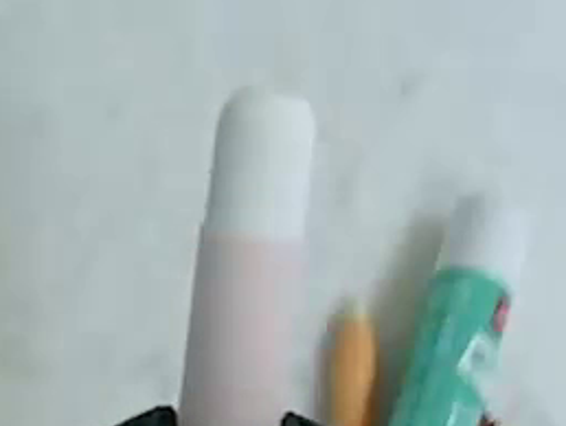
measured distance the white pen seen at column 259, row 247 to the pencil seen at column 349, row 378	12.2 centimeters
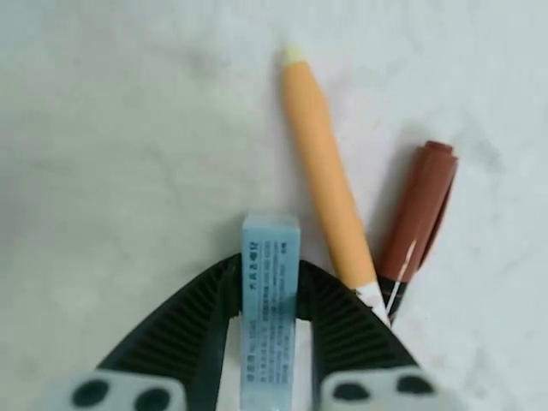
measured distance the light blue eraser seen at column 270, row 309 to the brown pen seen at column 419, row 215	5.8 centimeters
